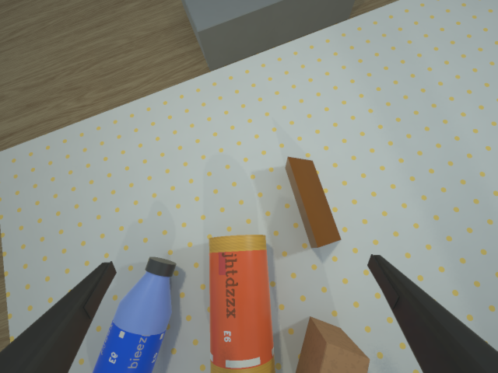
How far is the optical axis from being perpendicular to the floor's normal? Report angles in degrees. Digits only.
74
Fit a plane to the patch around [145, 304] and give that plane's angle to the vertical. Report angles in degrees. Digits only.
60
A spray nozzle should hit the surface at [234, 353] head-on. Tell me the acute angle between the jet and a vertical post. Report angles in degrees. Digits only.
5
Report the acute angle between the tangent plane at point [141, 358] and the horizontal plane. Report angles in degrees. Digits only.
47
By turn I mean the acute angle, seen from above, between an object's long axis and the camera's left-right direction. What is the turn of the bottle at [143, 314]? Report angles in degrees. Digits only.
74
